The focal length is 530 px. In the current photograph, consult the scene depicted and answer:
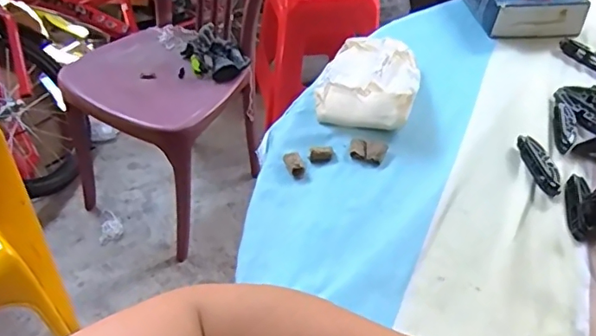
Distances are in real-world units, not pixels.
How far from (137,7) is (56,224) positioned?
1072 millimetres

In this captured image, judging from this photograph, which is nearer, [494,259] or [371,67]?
[494,259]

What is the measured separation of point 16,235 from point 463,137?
2.852ft

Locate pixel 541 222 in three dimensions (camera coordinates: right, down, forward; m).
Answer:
(0.232, 0.051, 0.496)

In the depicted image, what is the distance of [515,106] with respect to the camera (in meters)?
0.619

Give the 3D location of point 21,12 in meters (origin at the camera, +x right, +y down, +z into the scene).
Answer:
(-0.916, -0.515, 1.829)

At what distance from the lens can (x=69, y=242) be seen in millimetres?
1544

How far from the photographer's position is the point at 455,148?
0.563 metres

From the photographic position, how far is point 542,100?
628 millimetres

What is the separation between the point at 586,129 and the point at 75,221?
142.7 centimetres

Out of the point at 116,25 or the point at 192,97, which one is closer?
the point at 192,97

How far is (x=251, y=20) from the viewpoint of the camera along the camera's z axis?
132.1cm

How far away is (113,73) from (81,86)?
84 millimetres

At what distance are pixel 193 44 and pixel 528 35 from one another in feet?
2.831

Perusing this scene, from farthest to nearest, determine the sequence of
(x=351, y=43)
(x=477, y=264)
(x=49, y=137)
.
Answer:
(x=49, y=137)
(x=351, y=43)
(x=477, y=264)

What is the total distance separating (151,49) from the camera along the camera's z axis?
56.81 inches

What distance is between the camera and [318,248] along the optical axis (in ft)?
1.520

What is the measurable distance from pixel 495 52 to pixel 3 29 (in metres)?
1.561

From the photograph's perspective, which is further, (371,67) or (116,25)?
(116,25)

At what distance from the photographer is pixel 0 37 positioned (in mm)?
1683

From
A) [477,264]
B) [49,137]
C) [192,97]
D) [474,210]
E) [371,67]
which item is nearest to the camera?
[477,264]

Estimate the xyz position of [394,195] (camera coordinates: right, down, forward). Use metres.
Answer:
(0.094, 0.027, 0.516)

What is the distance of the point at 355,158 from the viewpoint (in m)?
0.546
